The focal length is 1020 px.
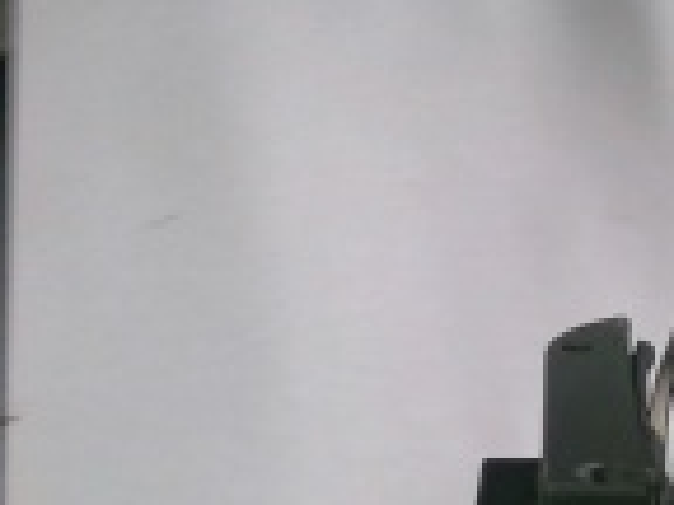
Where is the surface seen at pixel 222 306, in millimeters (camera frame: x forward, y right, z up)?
(193, -20, -10)

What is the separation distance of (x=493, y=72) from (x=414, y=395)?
6.8 centimetres

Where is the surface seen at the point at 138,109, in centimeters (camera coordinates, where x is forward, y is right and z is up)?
(21.9, -3.8, 2.8)

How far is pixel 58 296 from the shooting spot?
0.667ft

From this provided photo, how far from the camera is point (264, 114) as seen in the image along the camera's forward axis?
21.1 cm

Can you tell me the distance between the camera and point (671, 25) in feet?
0.640

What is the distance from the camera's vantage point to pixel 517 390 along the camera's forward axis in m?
0.170

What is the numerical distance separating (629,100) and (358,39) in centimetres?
5.7

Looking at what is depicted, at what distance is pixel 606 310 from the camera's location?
171mm

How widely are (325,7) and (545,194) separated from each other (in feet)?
0.216

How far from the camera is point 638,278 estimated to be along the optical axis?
0.172 metres

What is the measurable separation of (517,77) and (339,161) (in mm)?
38

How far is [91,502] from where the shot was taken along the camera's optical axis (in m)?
0.182

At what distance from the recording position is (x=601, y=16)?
0.200 m

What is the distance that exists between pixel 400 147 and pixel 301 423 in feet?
0.186

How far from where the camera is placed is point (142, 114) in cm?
21.8

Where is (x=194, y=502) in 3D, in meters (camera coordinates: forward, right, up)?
(0.177, -0.023, -0.042)
